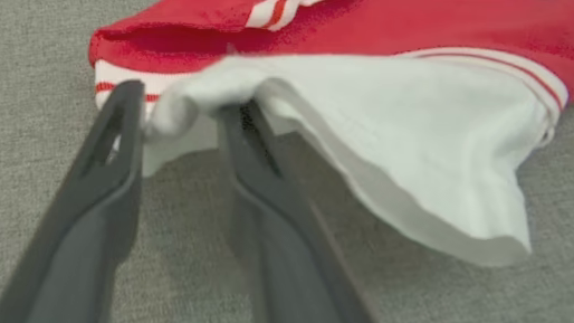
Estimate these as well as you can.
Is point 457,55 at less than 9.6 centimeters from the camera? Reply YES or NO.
NO

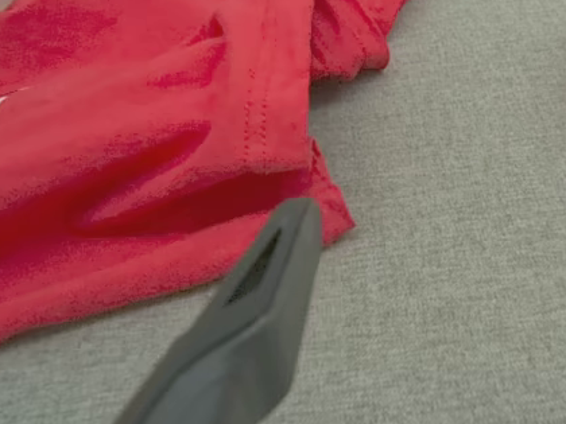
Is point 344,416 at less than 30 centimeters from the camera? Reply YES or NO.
YES

